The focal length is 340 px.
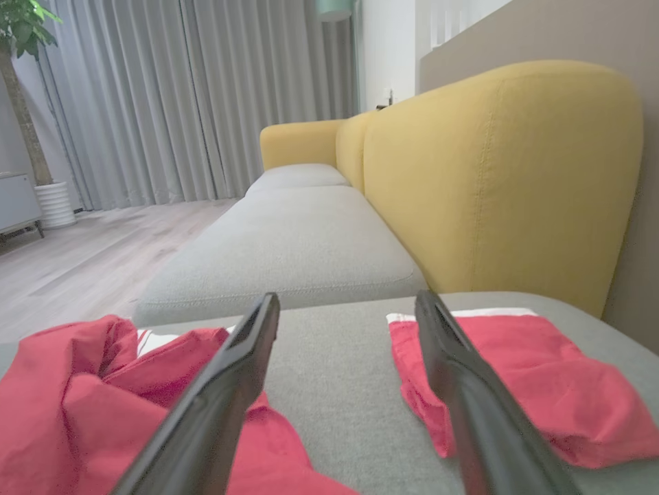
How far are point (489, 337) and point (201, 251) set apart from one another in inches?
25.57

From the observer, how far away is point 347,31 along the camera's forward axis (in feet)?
10.89

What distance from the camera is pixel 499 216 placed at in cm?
54.7

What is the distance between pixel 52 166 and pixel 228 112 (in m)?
1.69

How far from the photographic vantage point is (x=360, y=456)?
0.22 metres

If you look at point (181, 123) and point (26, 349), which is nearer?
point (26, 349)

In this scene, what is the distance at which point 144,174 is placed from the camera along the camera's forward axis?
356.6 cm

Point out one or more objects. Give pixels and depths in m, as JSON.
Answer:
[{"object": "garment", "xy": [75, 405], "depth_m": 0.199}]

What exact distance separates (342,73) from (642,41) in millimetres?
3199

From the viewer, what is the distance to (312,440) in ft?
0.76

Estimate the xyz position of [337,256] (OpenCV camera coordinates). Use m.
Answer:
(0.016, 0.019, 0.671)

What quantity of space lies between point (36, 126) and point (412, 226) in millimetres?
3757

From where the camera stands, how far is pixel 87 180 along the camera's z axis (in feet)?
11.59

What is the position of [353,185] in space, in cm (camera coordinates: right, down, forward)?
(12.6, -32.6, 181.3)

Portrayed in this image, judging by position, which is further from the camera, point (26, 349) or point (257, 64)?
point (257, 64)

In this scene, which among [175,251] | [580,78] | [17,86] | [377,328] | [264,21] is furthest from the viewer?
[264,21]

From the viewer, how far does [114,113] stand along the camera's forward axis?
3.38m

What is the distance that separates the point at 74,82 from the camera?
328.1 cm
